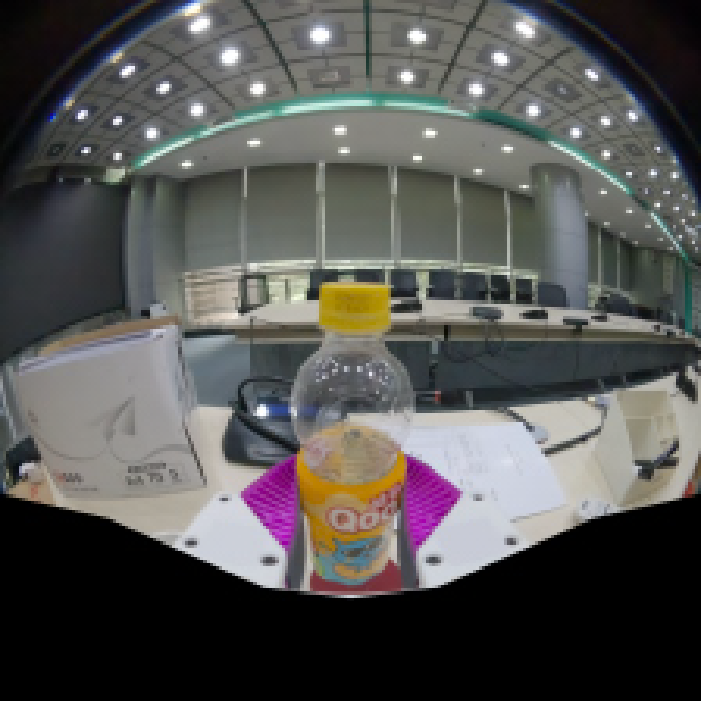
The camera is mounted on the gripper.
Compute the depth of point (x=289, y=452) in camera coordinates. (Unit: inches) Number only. 15.1
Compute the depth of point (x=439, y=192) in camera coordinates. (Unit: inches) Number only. 180.7
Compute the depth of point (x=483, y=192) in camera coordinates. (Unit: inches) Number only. 183.4
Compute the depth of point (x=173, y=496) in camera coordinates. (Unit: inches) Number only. 11.0
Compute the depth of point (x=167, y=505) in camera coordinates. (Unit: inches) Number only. 10.2
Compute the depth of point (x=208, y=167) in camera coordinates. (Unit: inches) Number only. 134.1
